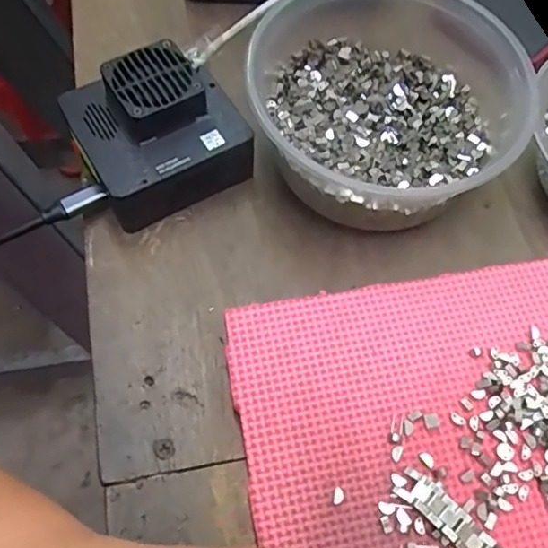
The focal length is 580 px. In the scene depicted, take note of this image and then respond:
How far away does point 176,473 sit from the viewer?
25.1 centimetres

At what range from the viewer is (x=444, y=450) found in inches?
9.56

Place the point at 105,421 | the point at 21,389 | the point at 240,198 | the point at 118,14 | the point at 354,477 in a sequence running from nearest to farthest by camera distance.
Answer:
the point at 354,477, the point at 105,421, the point at 240,198, the point at 118,14, the point at 21,389

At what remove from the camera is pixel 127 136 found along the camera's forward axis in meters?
0.289

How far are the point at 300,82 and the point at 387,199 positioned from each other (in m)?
0.086

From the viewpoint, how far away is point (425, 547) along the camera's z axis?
224 millimetres

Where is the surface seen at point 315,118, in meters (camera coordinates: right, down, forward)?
(0.022, -0.080, 0.304)

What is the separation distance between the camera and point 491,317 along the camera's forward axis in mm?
272

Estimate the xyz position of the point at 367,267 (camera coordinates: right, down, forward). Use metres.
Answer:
(0.049, -0.003, 0.303)

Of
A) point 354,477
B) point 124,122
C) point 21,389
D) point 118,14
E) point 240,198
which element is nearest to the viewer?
point 354,477

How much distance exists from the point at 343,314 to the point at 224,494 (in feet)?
0.313

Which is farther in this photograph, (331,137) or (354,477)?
(331,137)

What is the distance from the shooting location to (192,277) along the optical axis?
0.291 metres

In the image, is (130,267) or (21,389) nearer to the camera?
(130,267)

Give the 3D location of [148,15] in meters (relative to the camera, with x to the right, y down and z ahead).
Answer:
(-0.080, -0.165, 0.381)

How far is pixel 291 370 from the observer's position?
0.258 m

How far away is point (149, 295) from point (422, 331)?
0.132 metres

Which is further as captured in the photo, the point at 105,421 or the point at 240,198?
the point at 240,198

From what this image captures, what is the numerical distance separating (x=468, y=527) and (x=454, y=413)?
4.7 cm

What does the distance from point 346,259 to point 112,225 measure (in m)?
0.122

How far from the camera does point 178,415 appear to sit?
0.263 metres

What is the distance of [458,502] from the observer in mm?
234

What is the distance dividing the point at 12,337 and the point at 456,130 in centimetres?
93.7
